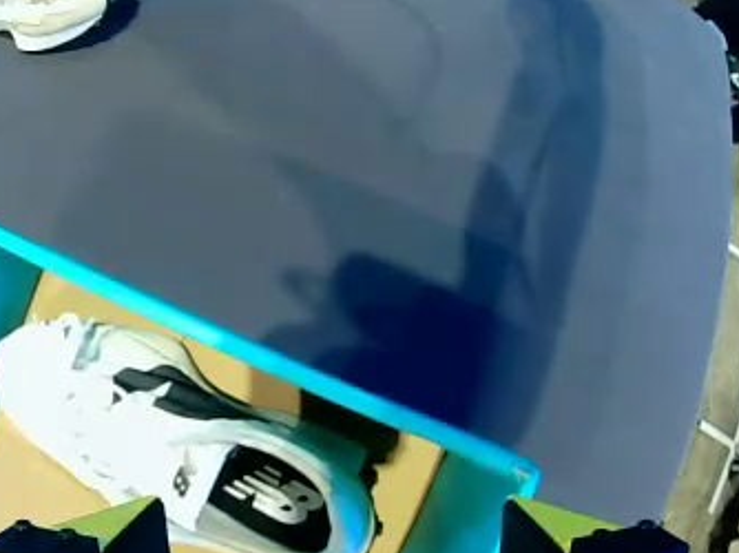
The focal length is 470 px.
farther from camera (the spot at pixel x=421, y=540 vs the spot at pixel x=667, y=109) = spot at pixel x=667, y=109
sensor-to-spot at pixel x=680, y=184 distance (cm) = 41
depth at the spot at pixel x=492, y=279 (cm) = 36
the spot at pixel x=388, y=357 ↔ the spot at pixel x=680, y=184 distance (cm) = 36
